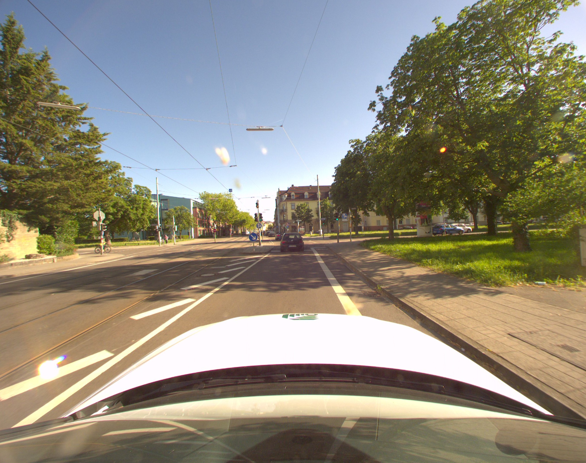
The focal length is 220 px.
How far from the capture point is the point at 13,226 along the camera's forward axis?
1462cm

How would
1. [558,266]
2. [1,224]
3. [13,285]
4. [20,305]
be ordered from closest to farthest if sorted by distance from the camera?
[20,305], [558,266], [13,285], [1,224]

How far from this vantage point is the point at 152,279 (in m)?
7.36

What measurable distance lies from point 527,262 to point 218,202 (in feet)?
264

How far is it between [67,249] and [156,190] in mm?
23188

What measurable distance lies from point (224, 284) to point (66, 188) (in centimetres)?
1946

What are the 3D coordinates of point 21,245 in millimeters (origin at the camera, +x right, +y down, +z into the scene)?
(-19080, 1040, 15198)

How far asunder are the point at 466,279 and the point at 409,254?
435cm

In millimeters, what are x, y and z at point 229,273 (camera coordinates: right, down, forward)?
(-2454, 1550, 7960)

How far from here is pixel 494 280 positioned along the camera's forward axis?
17.1ft

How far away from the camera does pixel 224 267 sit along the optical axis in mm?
9380

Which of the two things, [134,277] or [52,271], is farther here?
[52,271]

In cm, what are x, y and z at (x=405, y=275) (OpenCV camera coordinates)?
(319, 131, 649)

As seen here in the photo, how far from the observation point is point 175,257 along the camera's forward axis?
48.0ft

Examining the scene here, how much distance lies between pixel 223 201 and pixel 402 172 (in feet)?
252

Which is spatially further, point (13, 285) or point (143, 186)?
point (143, 186)

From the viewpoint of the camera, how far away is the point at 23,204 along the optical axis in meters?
15.9

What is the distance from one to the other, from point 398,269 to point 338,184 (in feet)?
36.8

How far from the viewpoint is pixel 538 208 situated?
6405mm

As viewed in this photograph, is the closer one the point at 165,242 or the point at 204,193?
the point at 165,242

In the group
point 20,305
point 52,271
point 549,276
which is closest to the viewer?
point 20,305

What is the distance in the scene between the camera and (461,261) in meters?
7.37

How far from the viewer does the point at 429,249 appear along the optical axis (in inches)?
439
